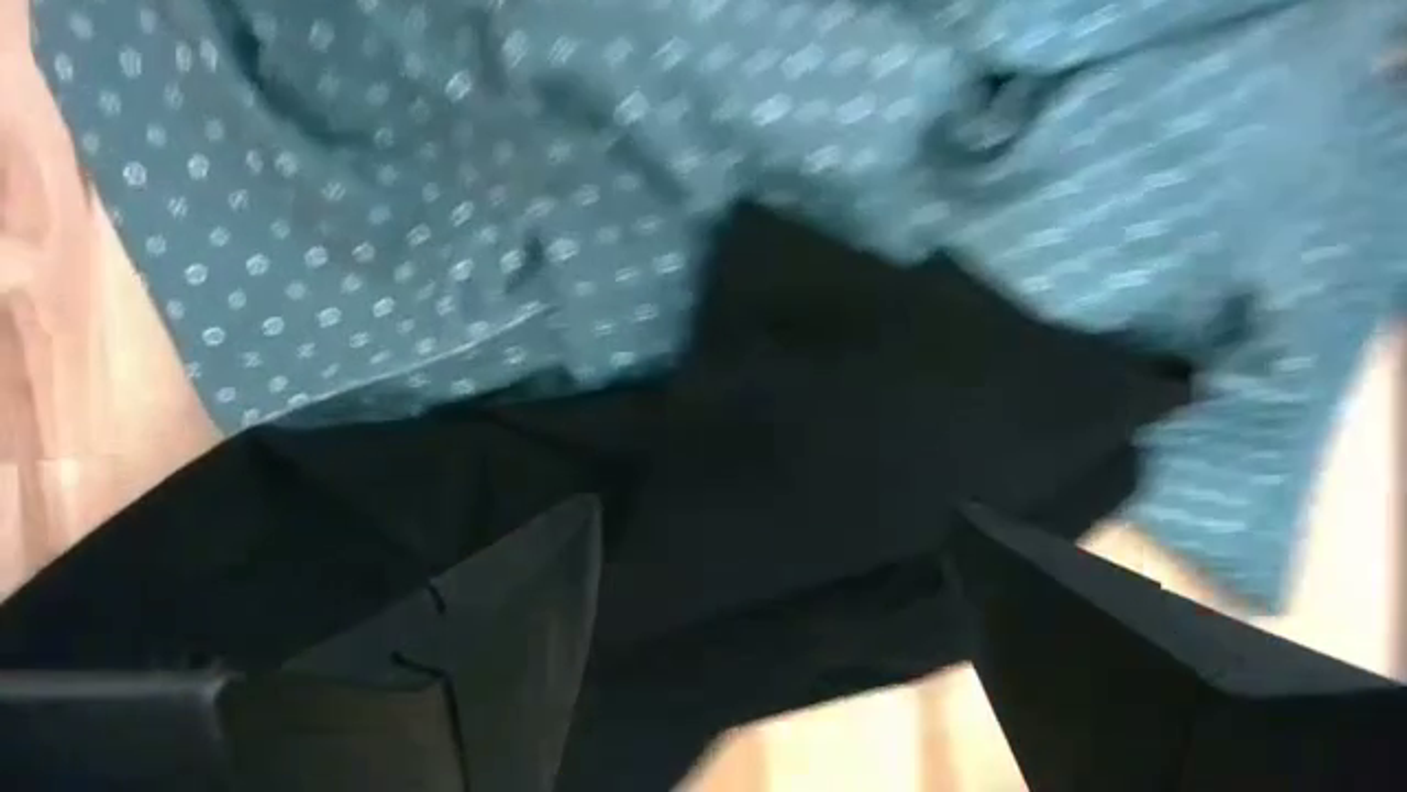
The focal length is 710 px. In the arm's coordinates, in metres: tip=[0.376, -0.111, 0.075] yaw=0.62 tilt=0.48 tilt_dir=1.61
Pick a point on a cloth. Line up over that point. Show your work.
Cloth: pixel (418, 179)
Going straight down, the gripper lands at: (734, 513)
Offset right in the picture: about -0.055 m
Offset up in the picture: about 0.057 m
Picture right, in the arm's axes = (cos(yaw), sin(yaw)) = (cos(0.62), sin(0.62)) = (0.814, 0.581)
Picture up, in the arm's axes = (-sin(yaw), cos(yaw)) = (-0.581, 0.814)
Move = offset right * picture right + offset up * picture up = -0.055 * (0.814, 0.581) + 0.057 * (-0.581, 0.814) = (-0.078, 0.014) m
Goal = tip + move = (0.376, -0.111) + (-0.078, 0.014) = (0.298, -0.097) m
Length of the move = sqrt((-0.078)^2 + 0.014^2) = 0.079 m
Lined up already (within 0.02 m)? 0.079 >= 0.02, so no
